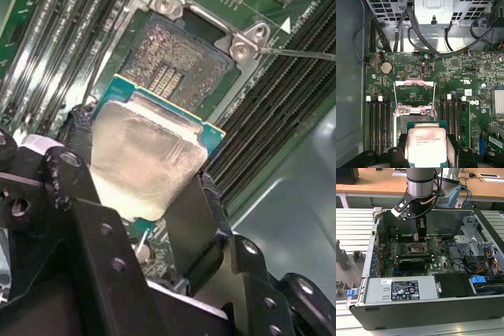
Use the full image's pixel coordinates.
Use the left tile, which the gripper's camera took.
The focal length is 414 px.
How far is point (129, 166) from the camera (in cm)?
14.8
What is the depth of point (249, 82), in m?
0.223
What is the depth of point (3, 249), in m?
0.314
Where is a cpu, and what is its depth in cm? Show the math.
Pixel: (146, 138)
Edge pixels: (91, 129), (187, 182)
Size in pixels = sqrt((187 - 91)^2 + (182 - 129)^2) = 110 px
Actual size ≈ 4.1 cm
Depth = focal length * actual size / size in pixels = 414 * 4.1 / 110 = 15.4 cm
